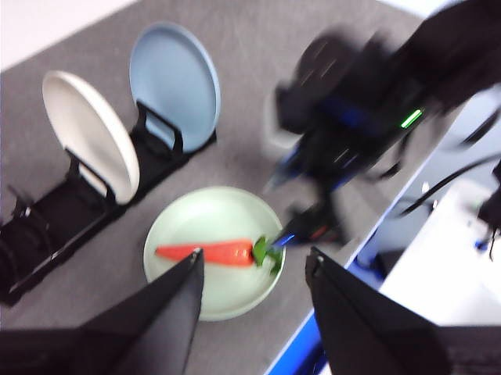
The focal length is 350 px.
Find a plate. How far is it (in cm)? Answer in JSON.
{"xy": [173, 76], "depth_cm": 58.6}
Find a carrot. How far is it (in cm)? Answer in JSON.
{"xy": [233, 251], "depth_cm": 49.0}
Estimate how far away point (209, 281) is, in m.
0.498
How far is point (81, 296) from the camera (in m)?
0.493
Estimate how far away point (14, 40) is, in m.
0.728
